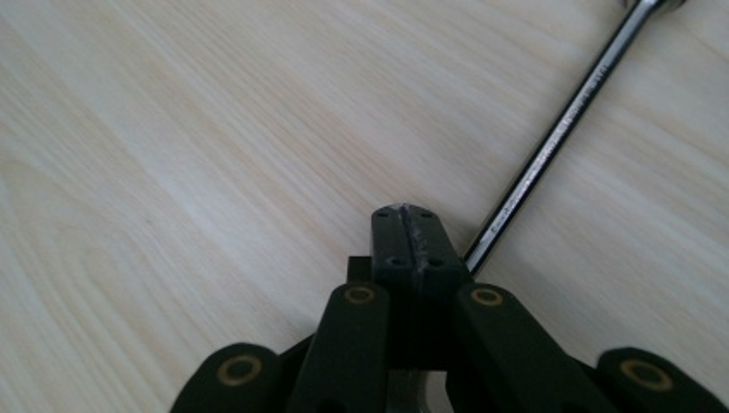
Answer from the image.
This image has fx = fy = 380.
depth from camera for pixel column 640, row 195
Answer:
Pixel column 640, row 195 sits about 0.106 m away.
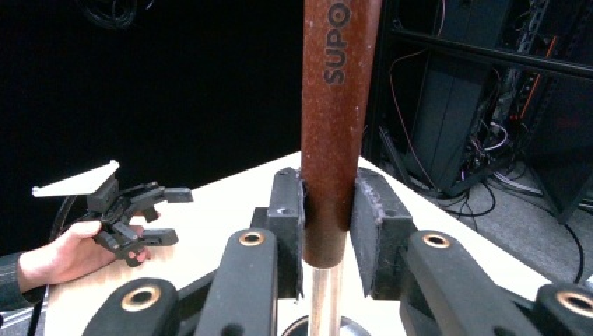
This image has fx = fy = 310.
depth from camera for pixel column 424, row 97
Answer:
Pixel column 424, row 97 sits about 1.359 m away.
